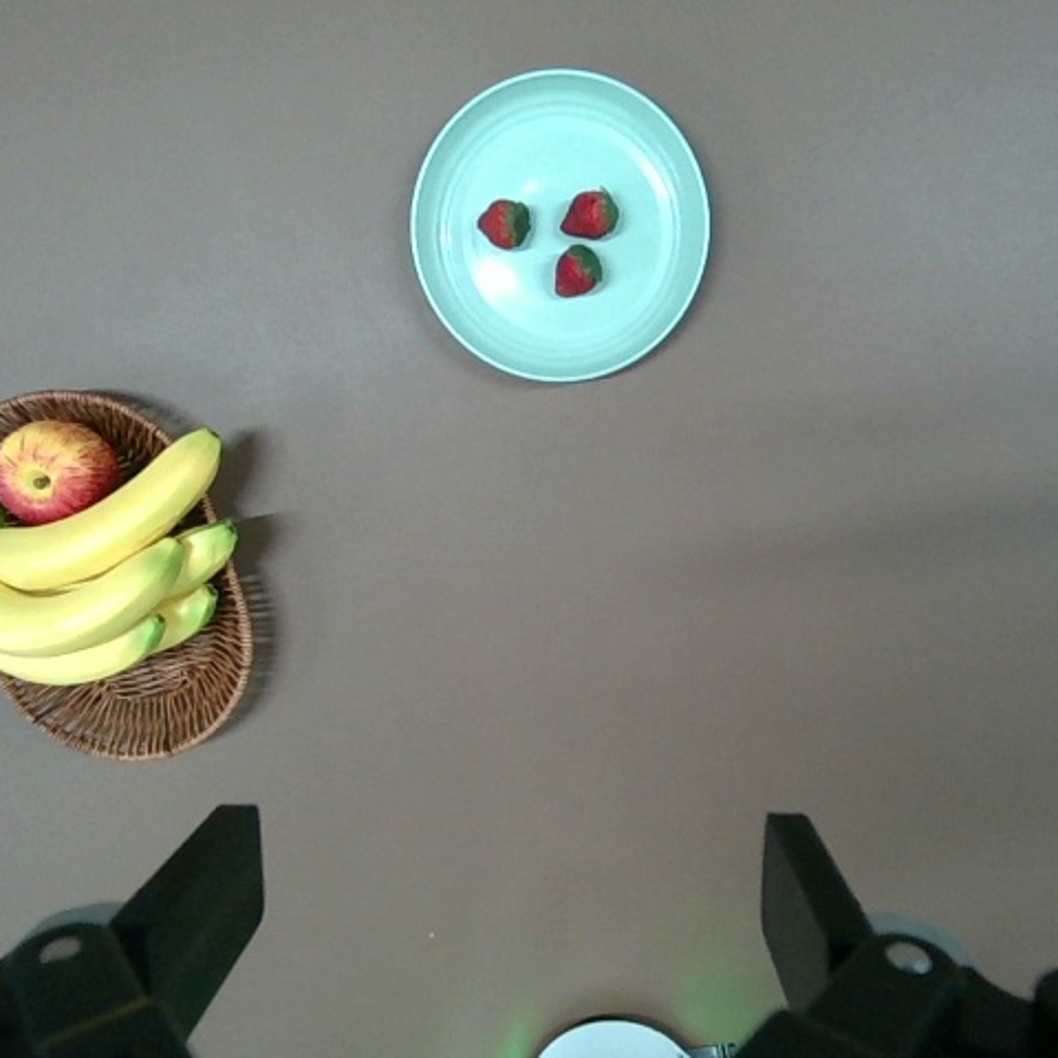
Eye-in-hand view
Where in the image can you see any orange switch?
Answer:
no orange switch in this image
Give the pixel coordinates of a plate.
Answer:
[560, 342]
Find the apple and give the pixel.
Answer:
[49, 468]
